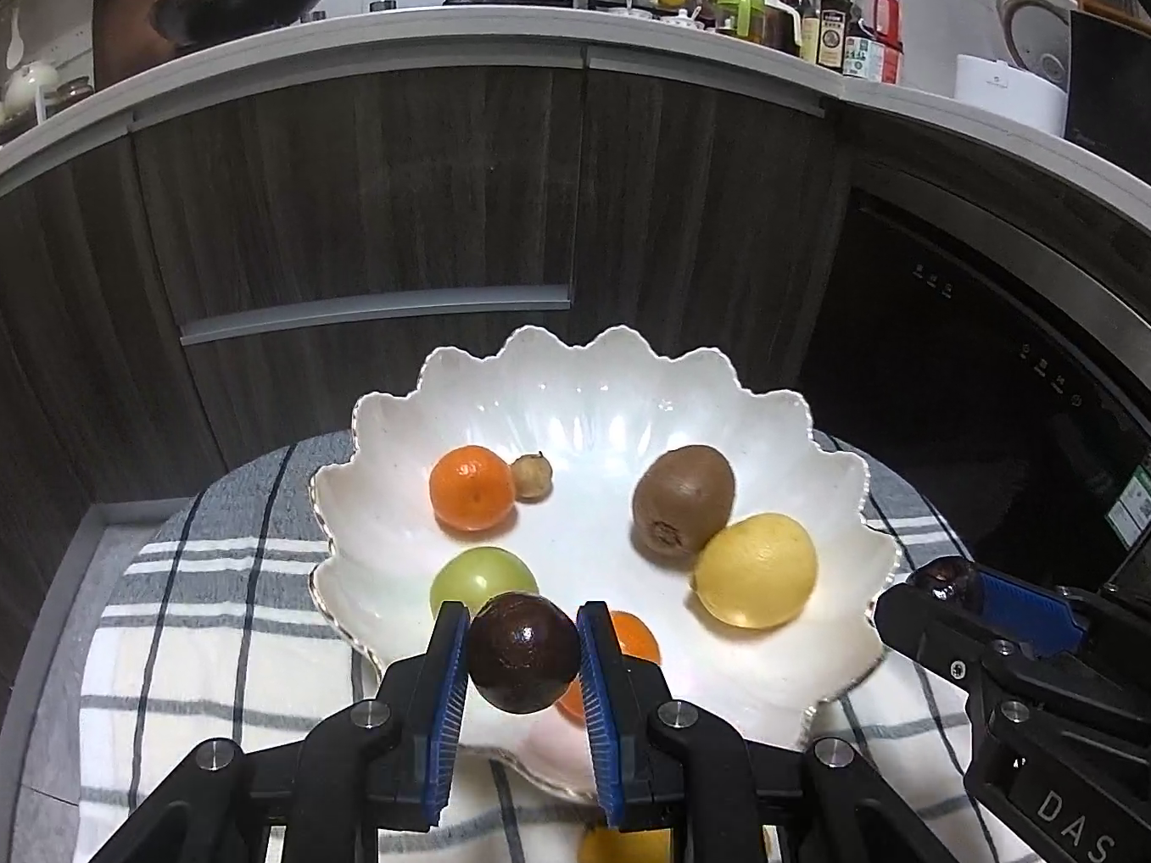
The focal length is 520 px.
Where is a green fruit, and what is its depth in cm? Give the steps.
Pixel: (474, 576)
Opposite edges: (430, 597), (524, 563)
Span in pixels = √((524 - 430)² + (597 - 563)²) = 100 px
True span ≈ 4.2 cm
Distance = focal length · true span / span in pixels = 520 · 4.2 / 100 = 21.8 cm
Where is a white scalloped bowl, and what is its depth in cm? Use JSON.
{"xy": [601, 408], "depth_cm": 33.6}
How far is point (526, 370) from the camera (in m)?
0.33
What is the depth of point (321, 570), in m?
0.20
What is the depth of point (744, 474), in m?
0.30
